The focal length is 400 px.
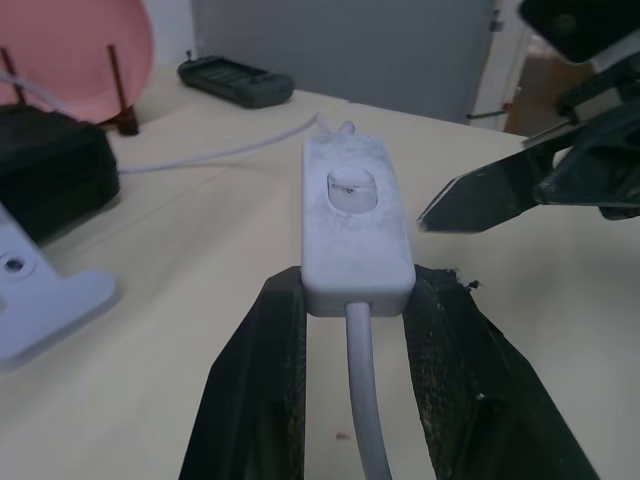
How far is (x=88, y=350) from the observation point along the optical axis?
219 millimetres

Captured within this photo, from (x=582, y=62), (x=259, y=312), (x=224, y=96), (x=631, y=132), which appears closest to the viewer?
(x=259, y=312)

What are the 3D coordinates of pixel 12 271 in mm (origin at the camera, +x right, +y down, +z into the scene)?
(-180, 18, 228)

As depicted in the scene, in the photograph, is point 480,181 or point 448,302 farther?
point 480,181

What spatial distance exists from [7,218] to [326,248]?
0.787 feet

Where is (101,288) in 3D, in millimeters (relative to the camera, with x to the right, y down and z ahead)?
(-136, 29, 244)

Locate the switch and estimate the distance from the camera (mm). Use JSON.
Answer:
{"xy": [354, 215], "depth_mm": 100}

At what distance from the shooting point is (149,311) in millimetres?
245

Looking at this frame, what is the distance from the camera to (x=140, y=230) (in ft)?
1.024

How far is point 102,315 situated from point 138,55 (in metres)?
0.360

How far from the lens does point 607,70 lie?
0.152m

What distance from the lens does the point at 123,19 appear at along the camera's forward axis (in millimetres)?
449

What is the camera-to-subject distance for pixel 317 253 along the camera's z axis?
0.093 metres

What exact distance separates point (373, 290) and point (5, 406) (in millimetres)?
208

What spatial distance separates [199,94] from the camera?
61.1 centimetres

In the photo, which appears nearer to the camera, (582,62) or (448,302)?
(448,302)

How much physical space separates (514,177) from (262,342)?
14.6 centimetres

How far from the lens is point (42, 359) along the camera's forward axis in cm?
21.3
